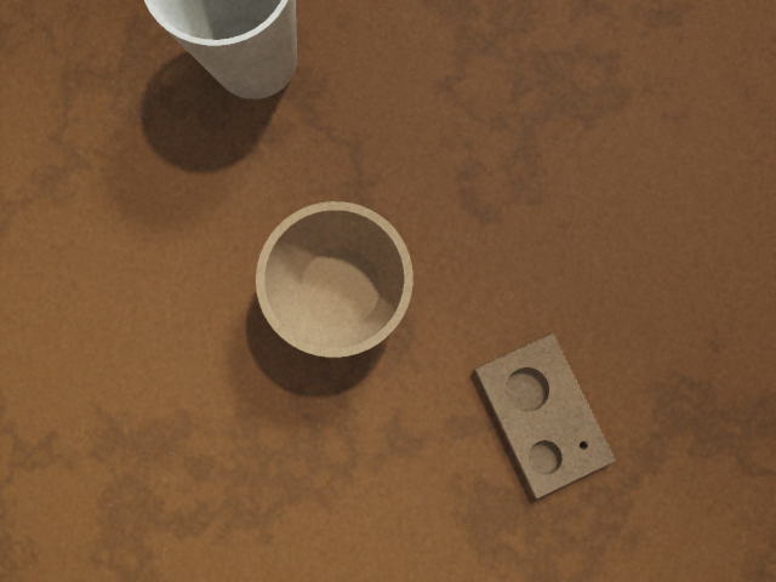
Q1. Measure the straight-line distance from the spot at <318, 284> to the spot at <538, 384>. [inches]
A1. 5.9 inches

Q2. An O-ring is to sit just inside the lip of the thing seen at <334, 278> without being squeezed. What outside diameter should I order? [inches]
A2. 3.0 inches

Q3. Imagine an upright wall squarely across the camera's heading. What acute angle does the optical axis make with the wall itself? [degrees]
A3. 7°

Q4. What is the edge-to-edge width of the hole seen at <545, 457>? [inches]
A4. 0.8 inches

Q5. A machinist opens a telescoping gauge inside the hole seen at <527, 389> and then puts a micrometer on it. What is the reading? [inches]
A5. 1.0 inches

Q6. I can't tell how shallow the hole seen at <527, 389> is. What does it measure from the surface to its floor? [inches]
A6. 0.3 inches

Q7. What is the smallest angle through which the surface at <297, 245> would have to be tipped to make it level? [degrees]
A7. 68°

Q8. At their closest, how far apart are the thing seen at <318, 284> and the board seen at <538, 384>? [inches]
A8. 2.3 inches

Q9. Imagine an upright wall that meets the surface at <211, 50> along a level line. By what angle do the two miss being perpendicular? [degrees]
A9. 84°

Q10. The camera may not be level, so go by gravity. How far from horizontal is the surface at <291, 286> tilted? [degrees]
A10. 59°

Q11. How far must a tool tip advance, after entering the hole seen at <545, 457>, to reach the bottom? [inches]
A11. 0.3 inches

